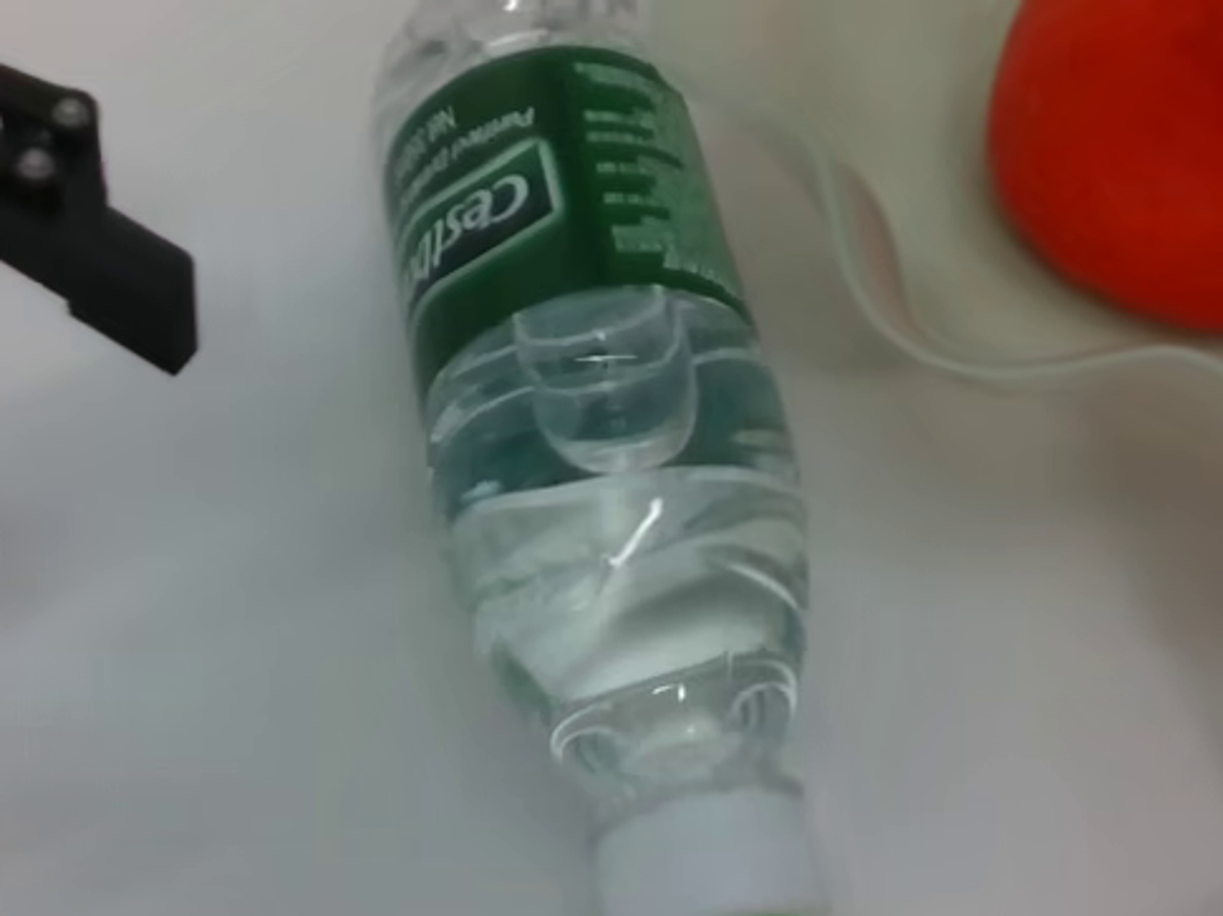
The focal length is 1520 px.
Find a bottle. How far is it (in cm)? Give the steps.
Position in the image: (614, 455)
Edges: (443, 511), (789, 442)
Size in pixels = sqrt((789 - 443)**2 + (511 - 442)**2) = 353 px
True size ~ 5.6 cm
Depth = focal length * true size / size in pixels = 1520 * 5.6 / 353 = 24.1 cm
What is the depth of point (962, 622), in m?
0.28
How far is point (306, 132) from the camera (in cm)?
35.3
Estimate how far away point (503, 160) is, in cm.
26.0
